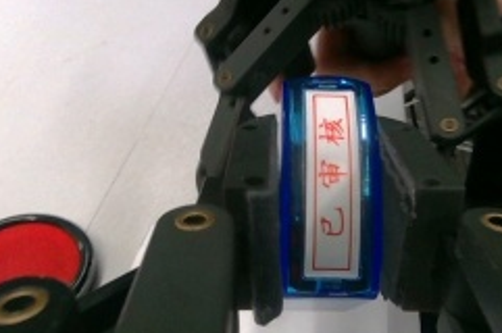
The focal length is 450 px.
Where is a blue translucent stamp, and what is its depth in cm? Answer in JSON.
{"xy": [330, 182], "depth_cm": 8.5}
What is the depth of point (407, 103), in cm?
40.7
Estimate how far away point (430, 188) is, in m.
0.080
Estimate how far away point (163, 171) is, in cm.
30.3
